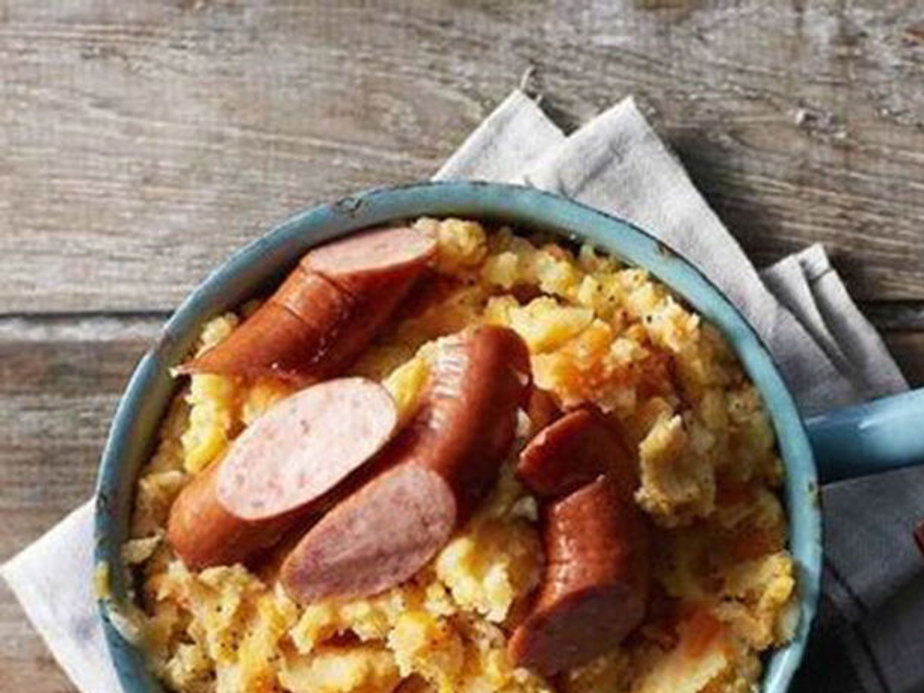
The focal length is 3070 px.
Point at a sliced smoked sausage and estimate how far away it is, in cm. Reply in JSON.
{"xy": [420, 473], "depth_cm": 79.5}
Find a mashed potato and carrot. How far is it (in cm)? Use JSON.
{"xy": [435, 642], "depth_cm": 81.1}
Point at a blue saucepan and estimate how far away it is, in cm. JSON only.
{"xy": [811, 461], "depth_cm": 83.1}
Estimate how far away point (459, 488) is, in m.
0.795
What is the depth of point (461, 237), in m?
0.836
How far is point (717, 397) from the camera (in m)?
0.841
